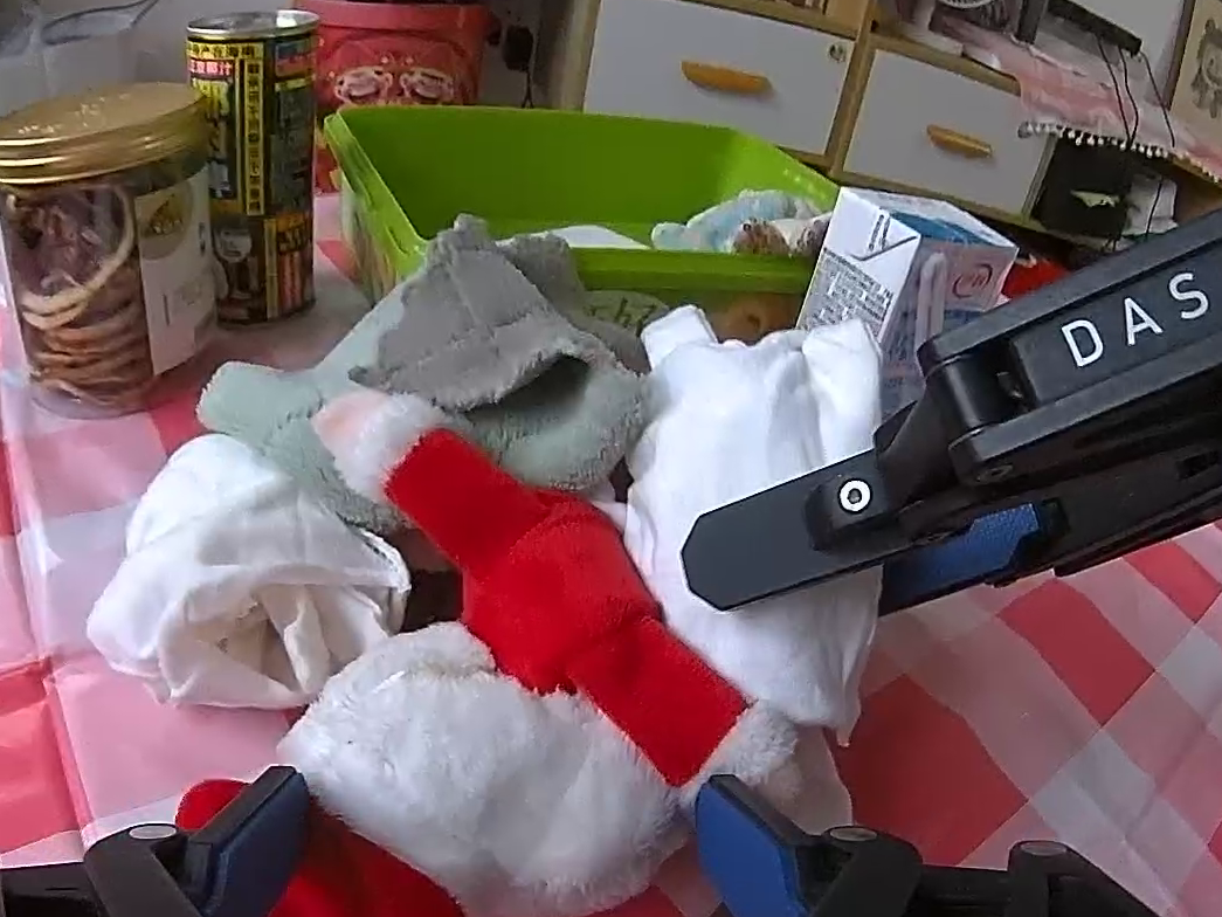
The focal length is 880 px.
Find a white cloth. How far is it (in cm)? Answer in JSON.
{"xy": [242, 594], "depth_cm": 18.0}
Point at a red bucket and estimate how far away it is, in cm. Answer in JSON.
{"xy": [392, 45], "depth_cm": 91.7}
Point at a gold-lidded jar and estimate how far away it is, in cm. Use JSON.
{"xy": [92, 177], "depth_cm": 23.1}
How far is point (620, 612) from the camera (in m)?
0.165
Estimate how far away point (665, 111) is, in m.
0.997
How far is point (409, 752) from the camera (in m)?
0.150
